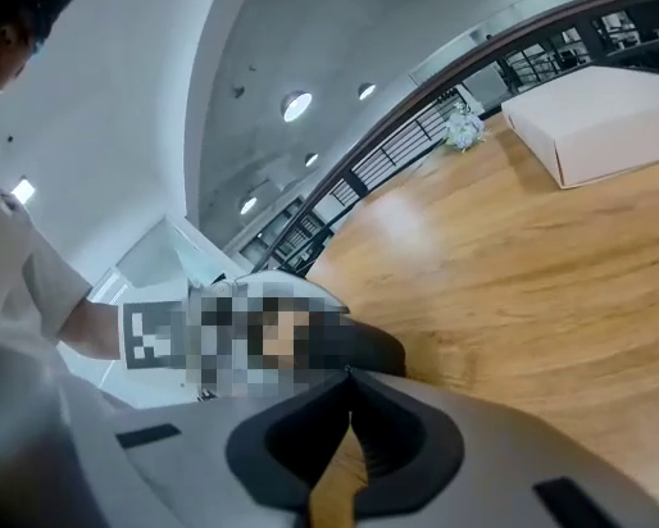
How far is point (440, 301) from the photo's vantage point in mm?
169

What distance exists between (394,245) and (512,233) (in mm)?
194

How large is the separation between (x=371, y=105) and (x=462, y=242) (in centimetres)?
597.5

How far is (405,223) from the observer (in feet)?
1.16

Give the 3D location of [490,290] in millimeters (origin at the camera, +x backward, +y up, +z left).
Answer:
(-132, -21, -136)

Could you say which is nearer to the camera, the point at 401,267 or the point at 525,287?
the point at 525,287

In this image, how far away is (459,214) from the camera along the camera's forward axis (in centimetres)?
23.8

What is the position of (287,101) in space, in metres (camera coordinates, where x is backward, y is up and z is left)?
(-2.166, 2.143, 0.592)

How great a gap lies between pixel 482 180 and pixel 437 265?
18.6 centimetres

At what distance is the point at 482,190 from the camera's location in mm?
230

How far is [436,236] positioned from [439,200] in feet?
0.37

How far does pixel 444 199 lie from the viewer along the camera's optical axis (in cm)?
30.2

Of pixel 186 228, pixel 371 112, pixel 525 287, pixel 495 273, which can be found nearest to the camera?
pixel 525 287

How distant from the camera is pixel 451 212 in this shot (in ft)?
0.84

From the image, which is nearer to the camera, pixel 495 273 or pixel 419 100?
pixel 495 273

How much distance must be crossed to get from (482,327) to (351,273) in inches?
10.81

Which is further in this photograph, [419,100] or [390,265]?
[419,100]

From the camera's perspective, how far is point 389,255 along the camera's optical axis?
316 millimetres

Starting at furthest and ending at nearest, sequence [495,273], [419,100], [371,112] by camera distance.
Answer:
1. [371,112]
2. [419,100]
3. [495,273]

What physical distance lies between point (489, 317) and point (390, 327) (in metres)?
0.10

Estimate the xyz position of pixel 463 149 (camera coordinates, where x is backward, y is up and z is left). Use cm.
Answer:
(-38.0, 29.3, -32.5)

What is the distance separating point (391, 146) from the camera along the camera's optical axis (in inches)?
198.91

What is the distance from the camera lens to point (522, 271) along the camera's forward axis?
0.12 meters
